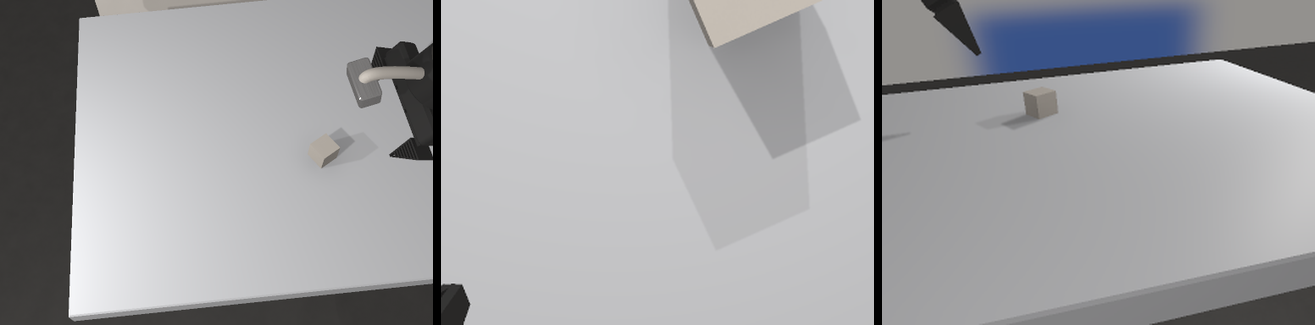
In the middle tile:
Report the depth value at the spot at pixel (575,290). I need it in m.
0.201 metres
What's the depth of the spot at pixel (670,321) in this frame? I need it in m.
0.203 metres
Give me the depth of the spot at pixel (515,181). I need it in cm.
19.4 centimetres
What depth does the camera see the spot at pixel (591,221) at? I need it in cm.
19.6 centimetres
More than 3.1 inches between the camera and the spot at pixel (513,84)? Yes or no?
Yes
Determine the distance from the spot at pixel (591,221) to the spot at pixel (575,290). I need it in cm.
2.4 centimetres
